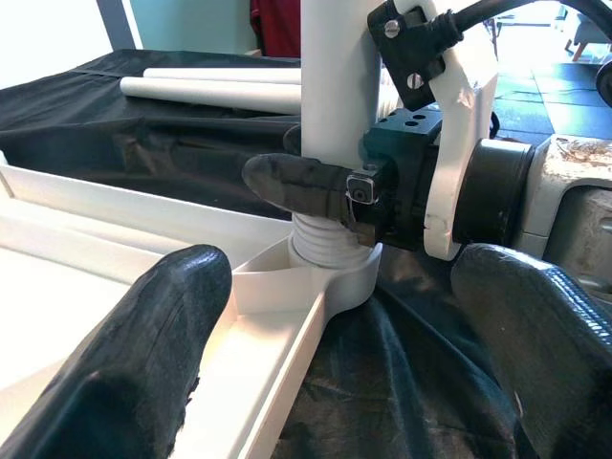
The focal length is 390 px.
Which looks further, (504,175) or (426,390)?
(426,390)

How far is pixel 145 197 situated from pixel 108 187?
3.3 centimetres

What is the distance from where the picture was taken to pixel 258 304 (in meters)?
0.215

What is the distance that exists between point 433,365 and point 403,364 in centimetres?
1.5

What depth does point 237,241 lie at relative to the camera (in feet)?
0.821

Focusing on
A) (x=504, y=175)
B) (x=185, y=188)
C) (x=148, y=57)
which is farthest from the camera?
(x=148, y=57)

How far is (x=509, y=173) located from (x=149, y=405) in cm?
13.2

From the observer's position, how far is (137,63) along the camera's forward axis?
2.550ft

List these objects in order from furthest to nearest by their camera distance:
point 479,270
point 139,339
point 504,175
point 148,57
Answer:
point 148,57, point 504,175, point 479,270, point 139,339

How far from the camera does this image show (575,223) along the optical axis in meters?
0.127

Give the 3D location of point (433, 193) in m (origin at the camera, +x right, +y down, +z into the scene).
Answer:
(0.047, -0.014, 0.147)

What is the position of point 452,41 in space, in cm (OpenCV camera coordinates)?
(4.5, -6.0, 12.3)

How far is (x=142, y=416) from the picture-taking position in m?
0.061

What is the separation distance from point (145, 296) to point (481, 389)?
17.3 cm

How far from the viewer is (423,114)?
0.168m

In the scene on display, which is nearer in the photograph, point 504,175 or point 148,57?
point 504,175

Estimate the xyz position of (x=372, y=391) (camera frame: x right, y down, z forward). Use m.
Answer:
(0.030, 0.078, 0.189)

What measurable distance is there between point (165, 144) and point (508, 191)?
39.6 cm

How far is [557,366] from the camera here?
2.57 inches

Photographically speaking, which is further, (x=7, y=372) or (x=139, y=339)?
(x=7, y=372)

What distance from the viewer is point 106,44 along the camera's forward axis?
29.50 inches

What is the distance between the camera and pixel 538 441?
71 millimetres

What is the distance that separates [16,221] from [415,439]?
28.4 cm
